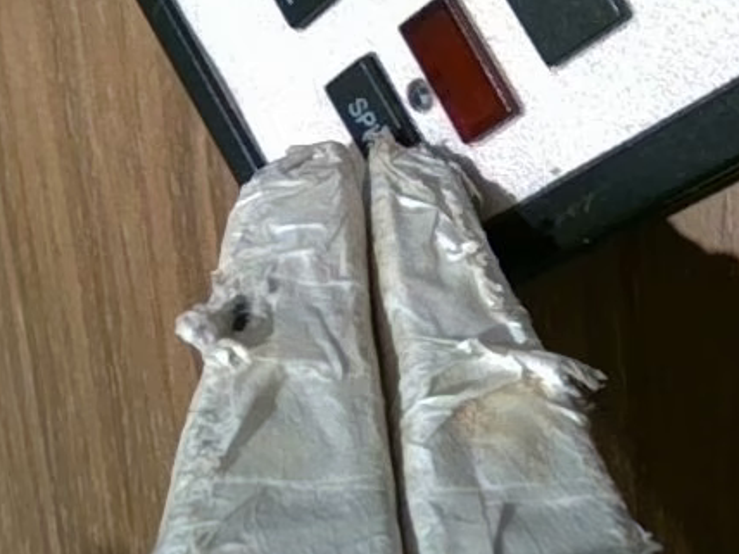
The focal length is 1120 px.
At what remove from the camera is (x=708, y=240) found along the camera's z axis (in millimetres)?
148

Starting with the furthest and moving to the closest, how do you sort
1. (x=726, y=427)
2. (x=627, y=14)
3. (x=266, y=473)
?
(x=726, y=427), (x=627, y=14), (x=266, y=473)

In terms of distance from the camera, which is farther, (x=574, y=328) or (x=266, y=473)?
(x=574, y=328)

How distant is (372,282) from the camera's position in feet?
0.349

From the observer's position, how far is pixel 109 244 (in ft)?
0.662

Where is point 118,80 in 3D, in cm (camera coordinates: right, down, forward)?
(-4.5, -3.4, 19.2)

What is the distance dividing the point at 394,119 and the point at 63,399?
119 millimetres

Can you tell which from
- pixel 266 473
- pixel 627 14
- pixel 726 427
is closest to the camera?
pixel 266 473

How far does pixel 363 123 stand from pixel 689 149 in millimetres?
38

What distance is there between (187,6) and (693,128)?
0.067m

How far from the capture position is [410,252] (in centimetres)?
10.6

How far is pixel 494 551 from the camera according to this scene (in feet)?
0.261

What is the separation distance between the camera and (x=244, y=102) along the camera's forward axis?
0.462 ft

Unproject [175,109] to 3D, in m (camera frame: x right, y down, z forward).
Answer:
(-0.034, -0.028, 0.187)

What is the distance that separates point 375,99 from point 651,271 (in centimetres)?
4.9

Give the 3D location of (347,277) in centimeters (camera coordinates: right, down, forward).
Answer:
(-0.2, 0.0, 10.2)

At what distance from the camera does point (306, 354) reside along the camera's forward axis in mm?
94

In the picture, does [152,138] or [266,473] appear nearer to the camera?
[266,473]

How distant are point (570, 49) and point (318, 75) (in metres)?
0.033

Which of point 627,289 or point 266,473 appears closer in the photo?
point 266,473

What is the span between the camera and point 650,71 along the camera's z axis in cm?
10.9

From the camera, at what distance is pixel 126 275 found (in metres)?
0.202

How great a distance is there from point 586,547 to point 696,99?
47 mm
